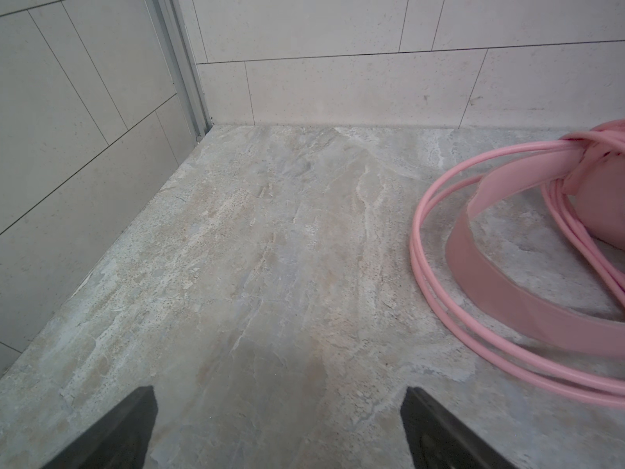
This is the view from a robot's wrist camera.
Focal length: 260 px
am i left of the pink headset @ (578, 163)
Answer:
Yes.
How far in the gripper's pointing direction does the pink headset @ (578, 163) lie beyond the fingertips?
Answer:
About 14.3 centimetres.
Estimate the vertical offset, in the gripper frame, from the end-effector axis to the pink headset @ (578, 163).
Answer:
5.3 centimetres up.
